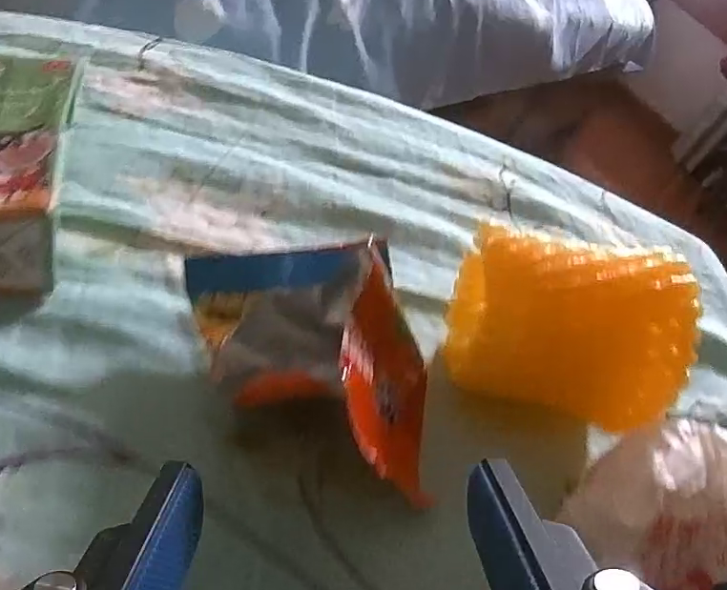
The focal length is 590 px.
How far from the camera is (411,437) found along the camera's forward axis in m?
0.17

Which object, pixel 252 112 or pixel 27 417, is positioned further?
pixel 252 112

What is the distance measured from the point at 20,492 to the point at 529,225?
26.6 cm

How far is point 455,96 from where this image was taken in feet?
2.41

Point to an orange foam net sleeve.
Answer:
(577, 337)

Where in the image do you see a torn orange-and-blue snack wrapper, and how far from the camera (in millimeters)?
[320,347], 156 millimeters

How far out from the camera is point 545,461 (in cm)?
20.6

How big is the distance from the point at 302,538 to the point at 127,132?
180 millimetres

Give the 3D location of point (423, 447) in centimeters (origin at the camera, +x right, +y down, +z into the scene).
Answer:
(2.0, 5.0, 18.9)

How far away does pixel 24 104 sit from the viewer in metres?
0.17

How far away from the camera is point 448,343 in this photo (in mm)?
211

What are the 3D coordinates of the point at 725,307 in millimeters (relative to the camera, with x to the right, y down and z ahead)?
(244, 5, 344)

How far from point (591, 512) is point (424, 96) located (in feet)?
1.92

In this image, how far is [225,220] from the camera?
0.725 ft

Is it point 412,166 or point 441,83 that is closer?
point 412,166

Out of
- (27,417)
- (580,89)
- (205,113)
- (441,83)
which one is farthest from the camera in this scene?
(580,89)

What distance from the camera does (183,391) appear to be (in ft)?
0.55

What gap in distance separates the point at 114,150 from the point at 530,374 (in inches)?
7.19

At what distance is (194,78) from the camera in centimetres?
27.5
